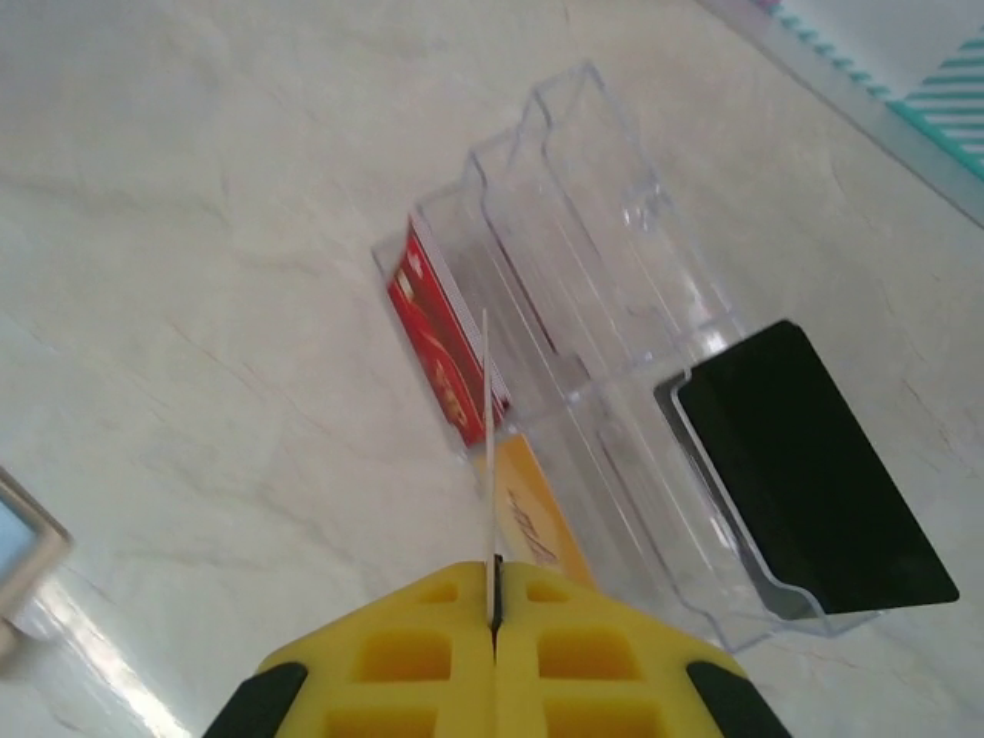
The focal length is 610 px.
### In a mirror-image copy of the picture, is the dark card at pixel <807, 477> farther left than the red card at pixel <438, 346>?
Yes

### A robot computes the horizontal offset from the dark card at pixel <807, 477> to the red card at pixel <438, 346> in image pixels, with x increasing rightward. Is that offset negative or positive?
Negative

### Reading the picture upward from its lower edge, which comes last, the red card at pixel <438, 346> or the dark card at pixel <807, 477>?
The red card

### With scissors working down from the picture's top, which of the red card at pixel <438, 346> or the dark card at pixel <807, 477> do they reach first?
The red card

